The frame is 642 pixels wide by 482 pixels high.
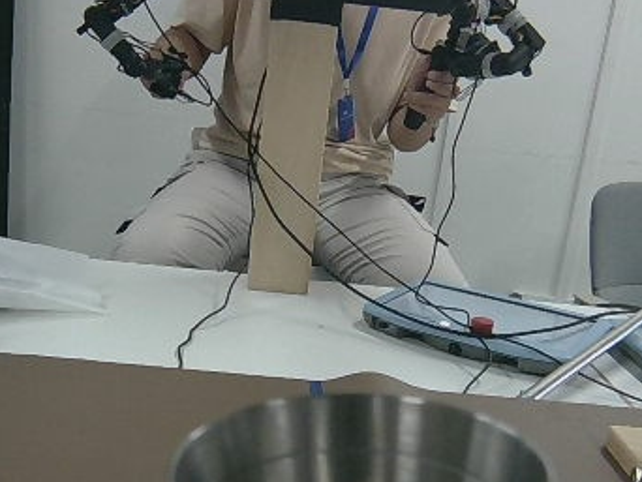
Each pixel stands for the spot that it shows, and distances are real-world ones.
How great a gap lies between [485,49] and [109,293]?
0.653 metres

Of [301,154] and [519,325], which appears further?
[301,154]

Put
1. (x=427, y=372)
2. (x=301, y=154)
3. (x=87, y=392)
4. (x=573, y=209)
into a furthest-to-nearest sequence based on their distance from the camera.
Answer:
(x=573, y=209), (x=301, y=154), (x=427, y=372), (x=87, y=392)

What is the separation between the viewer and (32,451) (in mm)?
541

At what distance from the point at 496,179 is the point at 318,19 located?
154.3 cm

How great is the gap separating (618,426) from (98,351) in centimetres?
59.1

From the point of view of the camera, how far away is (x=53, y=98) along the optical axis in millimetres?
2492

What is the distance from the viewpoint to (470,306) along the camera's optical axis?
4.105 feet

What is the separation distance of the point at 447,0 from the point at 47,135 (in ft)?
5.216

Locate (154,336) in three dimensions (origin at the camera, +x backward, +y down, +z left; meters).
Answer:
(-1.067, 0.118, 0.206)

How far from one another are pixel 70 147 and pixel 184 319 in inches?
60.39

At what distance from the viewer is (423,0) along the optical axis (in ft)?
4.083

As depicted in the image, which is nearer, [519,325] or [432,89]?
[519,325]

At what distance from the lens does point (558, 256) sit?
275.7 centimetres

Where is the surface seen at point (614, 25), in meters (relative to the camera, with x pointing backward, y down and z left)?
(-2.606, -0.620, -0.846)

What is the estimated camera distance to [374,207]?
64.42 inches

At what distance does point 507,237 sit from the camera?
107.43 inches

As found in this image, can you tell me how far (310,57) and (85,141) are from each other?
1439 millimetres

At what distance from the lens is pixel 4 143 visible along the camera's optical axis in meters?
2.396

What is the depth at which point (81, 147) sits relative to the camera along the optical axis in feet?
8.301

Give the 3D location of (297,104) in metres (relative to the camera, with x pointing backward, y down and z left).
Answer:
(-1.265, -0.195, 0.034)

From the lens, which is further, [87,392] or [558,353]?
[558,353]

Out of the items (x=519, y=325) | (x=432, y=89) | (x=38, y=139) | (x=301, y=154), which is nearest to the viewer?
(x=519, y=325)
